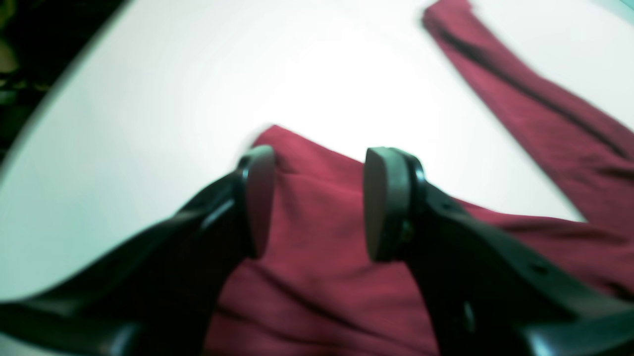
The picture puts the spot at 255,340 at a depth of 176 mm.
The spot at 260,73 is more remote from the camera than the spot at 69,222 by 65 mm.
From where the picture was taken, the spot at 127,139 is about 236 mm away.
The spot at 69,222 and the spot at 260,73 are 204 mm apart.
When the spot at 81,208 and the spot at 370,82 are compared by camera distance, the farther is the spot at 370,82.
